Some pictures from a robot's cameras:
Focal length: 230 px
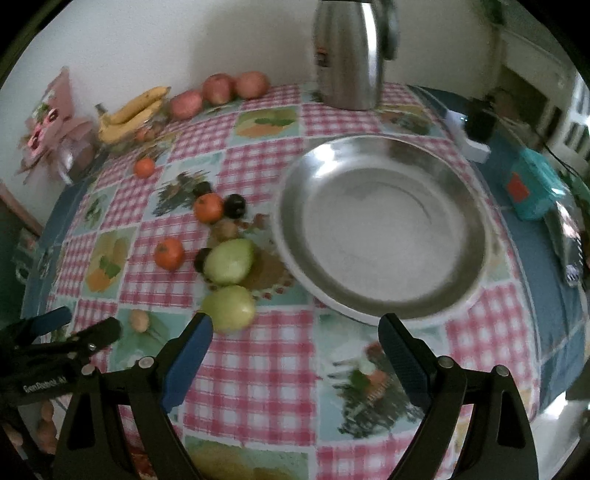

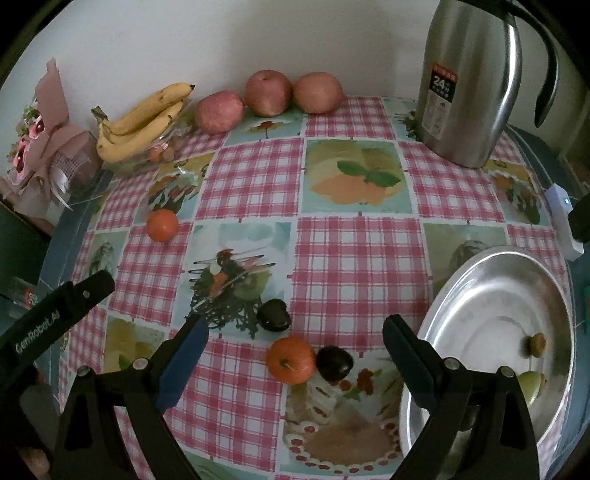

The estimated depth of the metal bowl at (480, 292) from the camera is 153 millimeters.
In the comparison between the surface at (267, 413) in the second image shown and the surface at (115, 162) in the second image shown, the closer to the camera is the surface at (267, 413) in the second image shown.
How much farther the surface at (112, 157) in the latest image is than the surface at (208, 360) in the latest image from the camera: 87 millimeters.
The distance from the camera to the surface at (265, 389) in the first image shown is 164 millimeters.
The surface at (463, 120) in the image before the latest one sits 240 millimeters from the camera.
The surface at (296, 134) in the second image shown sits 271 millimeters from the camera.
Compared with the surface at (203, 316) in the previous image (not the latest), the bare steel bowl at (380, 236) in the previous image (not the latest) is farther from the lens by 119 millimeters.
